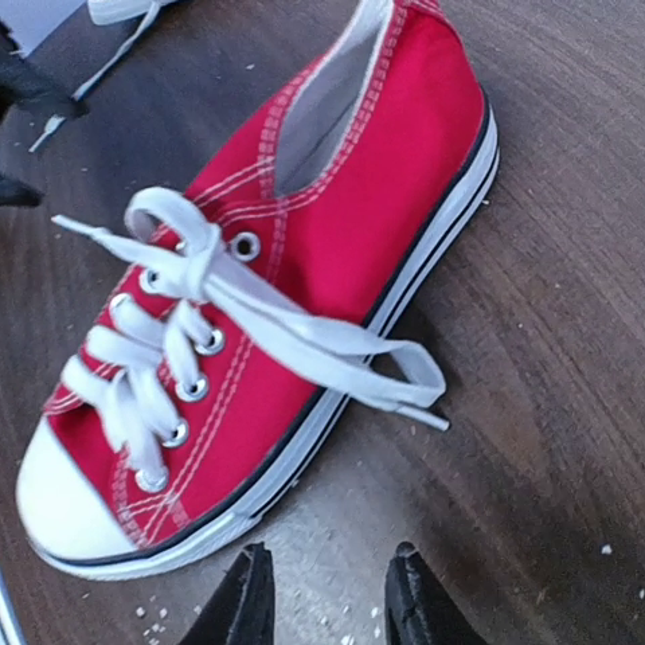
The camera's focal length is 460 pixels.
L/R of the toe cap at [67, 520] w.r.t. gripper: Left
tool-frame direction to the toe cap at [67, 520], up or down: Down
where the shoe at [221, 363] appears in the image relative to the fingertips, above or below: Above
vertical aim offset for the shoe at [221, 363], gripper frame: Up by 17 mm
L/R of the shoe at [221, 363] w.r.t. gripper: Left
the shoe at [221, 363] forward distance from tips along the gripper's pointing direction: 62 mm
